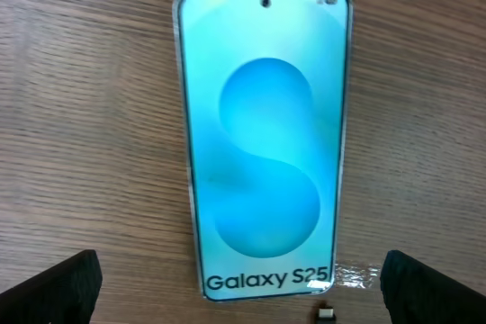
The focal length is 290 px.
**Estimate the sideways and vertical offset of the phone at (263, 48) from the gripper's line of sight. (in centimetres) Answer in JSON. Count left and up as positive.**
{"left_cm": -0.8, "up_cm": 6.2}

